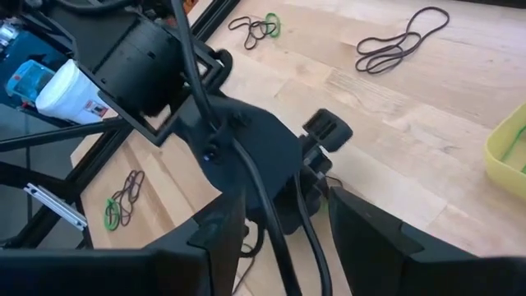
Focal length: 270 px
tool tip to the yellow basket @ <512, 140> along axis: 6.2 inches.
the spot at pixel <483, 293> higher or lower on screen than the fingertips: Lower.
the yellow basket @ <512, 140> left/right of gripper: Right.
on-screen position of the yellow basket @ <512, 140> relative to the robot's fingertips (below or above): Above.
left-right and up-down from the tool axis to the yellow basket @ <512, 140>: Right by 9.5 inches, down by 1.2 inches.
